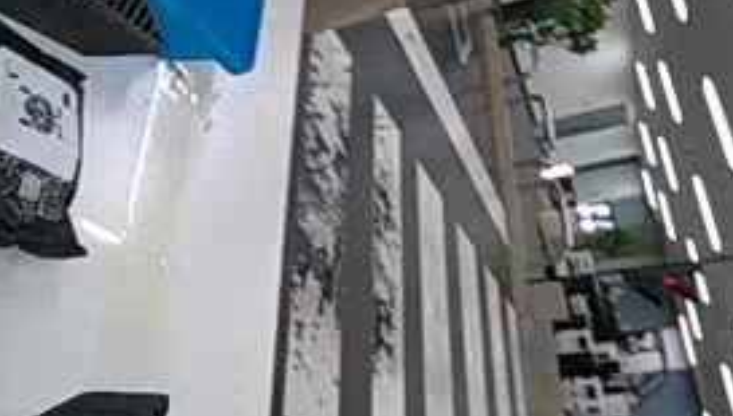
farther of pixel x=318, y=213 and pixel x=108, y=374 - pixel x=318, y=213
depth order pixel x=404, y=312 vs pixel x=342, y=403 - farther - pixel x=404, y=312
camera range to pixel x=393, y=119 - 3.69 m
measured distance pixel x=342, y=403 to pixel x=404, y=312 - 0.94 m
pixel x=608, y=328-pixel x=22, y=159 closer to camera - pixel x=22, y=159
